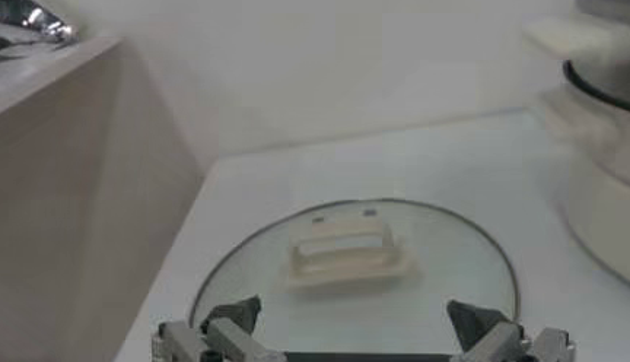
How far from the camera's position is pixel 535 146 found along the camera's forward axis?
1.861 ft

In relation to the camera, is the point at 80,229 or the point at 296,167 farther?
the point at 80,229

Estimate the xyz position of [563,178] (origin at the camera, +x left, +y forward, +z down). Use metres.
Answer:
(-0.265, 0.497, -0.002)

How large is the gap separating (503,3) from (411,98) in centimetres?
16.5

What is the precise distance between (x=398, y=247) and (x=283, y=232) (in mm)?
143

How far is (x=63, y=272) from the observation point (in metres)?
0.854

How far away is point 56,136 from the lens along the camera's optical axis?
72.7 centimetres

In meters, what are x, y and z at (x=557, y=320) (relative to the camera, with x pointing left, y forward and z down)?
(-0.181, 0.346, 0.104)

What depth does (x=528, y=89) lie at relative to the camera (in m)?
0.649

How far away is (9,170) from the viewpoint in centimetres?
75.9

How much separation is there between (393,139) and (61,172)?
0.510 meters

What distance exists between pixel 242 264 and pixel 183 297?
0.063 meters

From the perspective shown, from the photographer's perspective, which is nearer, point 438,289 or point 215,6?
point 438,289

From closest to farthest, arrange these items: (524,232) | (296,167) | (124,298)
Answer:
(524,232) → (296,167) → (124,298)

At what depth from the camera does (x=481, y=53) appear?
0.629m

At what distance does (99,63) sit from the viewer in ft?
2.191

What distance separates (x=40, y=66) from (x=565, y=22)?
48.3 centimetres

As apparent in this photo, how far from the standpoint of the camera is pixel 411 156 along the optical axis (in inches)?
23.89

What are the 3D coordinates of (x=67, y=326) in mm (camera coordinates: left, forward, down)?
(466, 917, 274)

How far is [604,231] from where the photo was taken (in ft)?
1.179

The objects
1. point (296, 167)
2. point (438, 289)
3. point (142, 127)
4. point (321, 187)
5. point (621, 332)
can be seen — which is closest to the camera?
point (621, 332)

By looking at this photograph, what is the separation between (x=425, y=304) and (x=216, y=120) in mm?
433

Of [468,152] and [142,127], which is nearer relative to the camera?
[468,152]
